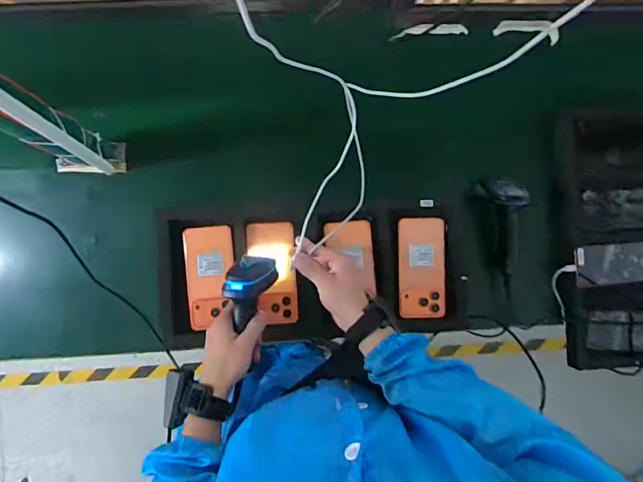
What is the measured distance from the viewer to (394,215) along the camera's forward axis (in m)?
0.675

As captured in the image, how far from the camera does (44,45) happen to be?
1.835 feet

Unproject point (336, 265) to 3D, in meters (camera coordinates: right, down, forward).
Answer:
(0.019, 0.034, 0.575)

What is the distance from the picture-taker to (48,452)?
4.479 ft

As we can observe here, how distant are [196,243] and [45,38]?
13.92 inches

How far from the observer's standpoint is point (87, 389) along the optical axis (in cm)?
142.9

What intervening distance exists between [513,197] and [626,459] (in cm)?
143.7

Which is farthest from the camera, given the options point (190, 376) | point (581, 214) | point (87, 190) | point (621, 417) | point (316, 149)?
point (621, 417)

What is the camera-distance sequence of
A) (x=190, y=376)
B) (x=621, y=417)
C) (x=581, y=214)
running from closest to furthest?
(x=190, y=376) → (x=581, y=214) → (x=621, y=417)

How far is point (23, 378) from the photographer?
1.407m

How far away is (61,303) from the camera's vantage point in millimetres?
739

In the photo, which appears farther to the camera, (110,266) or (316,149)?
(110,266)

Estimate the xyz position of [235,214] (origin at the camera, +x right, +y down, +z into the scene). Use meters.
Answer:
(-0.141, -0.043, 0.658)

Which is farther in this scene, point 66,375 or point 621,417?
point 621,417

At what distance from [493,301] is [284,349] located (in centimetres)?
41.2

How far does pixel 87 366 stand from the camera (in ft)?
4.641

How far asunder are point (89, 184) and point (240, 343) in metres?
0.438

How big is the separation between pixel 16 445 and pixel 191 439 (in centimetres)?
134.7

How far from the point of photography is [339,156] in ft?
2.024

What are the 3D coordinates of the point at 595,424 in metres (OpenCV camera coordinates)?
(1.067, 0.720, 1.688)

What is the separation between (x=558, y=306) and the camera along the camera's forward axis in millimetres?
776

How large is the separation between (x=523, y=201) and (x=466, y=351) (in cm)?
80.8

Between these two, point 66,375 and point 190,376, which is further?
point 66,375
